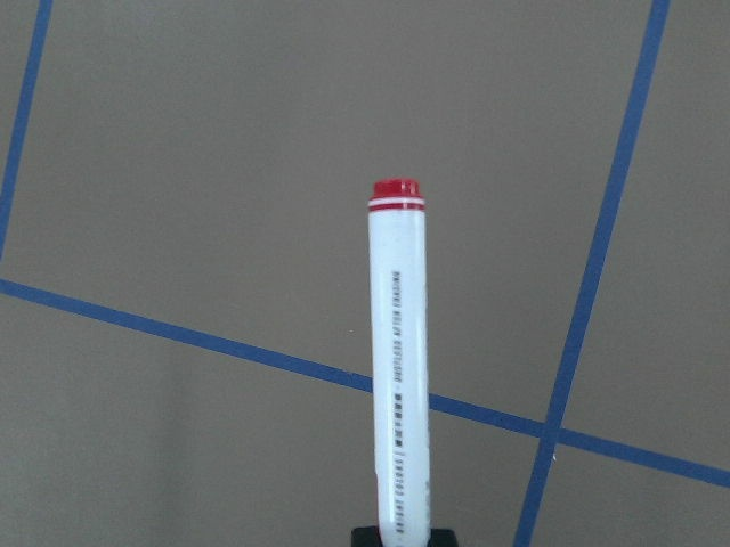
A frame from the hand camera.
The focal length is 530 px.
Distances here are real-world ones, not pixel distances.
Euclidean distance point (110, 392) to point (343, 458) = 170 mm
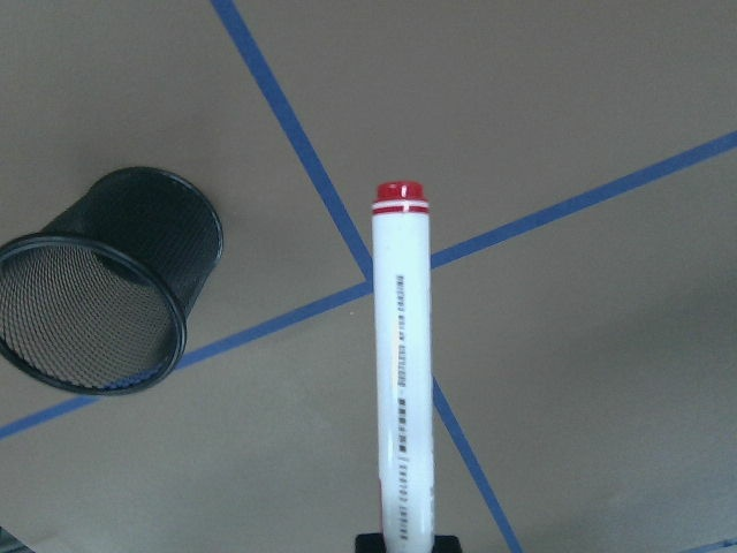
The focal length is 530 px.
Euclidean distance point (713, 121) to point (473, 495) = 329 mm
